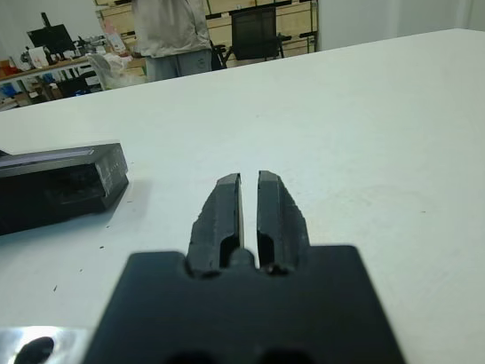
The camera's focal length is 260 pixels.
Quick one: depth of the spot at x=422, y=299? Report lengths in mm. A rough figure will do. 102 mm.
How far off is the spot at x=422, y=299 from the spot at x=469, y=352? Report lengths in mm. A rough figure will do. 22 mm.
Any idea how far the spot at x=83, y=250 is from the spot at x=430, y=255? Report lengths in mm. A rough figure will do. 191 mm.
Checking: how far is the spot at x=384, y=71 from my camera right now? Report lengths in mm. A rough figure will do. 425 mm.
